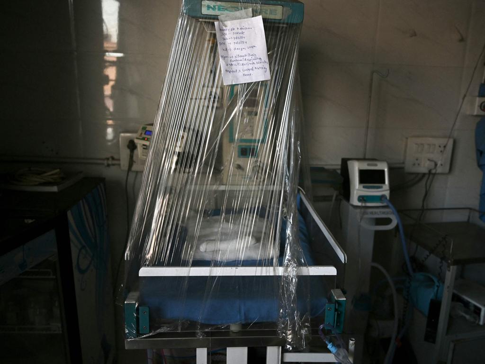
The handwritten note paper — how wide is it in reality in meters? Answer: Approximately 0.14 m.
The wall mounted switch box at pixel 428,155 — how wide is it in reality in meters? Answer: Approximately 0.23 m.
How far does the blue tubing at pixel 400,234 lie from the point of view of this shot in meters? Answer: It's 1.97 m away.
